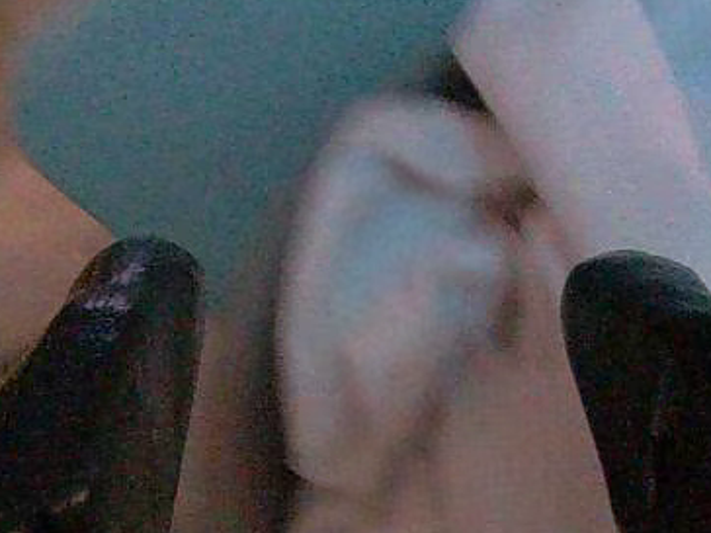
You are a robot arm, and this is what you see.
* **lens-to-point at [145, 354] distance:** 8 centimeters.
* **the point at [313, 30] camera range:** 31 centimeters.
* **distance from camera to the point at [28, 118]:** 30 centimeters.
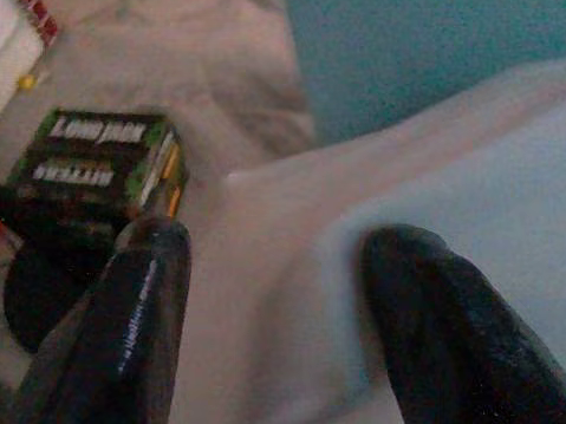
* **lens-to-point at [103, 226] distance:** 77 centimeters.
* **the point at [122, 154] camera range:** 77 centimeters.
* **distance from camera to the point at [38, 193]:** 74 centimeters.
